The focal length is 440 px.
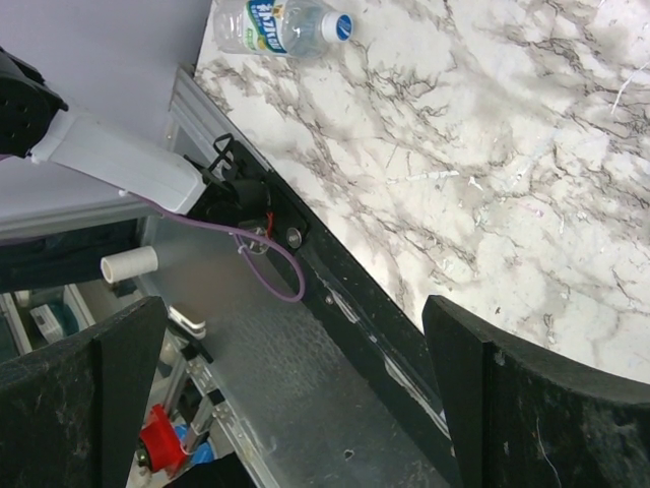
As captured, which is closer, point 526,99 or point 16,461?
point 16,461

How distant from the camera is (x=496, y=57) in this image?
0.394 m

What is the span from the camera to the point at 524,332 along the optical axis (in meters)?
0.431

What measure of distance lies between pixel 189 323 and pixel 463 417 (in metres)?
0.841

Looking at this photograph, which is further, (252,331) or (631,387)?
(252,331)

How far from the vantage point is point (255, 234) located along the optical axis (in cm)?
63.4

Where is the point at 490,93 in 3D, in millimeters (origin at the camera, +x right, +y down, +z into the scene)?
(150, -137, 405)

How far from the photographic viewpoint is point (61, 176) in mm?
753

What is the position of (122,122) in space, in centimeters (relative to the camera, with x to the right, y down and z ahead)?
(-35.7, -21.3, 76.1)

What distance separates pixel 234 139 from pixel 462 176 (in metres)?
0.380

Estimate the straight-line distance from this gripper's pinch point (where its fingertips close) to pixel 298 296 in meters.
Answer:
0.506

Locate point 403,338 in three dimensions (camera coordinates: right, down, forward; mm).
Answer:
(95, 114, 539)

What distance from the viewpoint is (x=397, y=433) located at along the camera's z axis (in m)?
0.578

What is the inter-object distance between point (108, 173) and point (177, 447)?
2.827ft

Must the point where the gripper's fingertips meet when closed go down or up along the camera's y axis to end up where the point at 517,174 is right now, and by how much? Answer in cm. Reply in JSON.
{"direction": "up", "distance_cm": 8.2}

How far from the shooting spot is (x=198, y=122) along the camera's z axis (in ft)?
2.443

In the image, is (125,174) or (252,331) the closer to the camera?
(125,174)

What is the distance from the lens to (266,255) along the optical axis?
0.691 meters

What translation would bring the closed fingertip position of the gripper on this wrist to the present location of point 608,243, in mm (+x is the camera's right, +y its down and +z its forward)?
(244, -20, 216)

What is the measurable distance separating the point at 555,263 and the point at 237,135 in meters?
0.477

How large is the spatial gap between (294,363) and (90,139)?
0.454 metres

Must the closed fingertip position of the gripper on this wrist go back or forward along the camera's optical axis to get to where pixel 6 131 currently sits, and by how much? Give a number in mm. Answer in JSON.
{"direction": "forward", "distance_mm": 185}

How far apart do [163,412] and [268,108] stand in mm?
847

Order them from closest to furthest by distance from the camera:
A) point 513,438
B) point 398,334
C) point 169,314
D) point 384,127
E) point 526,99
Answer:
point 513,438 → point 526,99 → point 384,127 → point 398,334 → point 169,314

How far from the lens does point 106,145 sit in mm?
410

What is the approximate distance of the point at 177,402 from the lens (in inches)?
41.35

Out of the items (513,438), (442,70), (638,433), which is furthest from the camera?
(442,70)
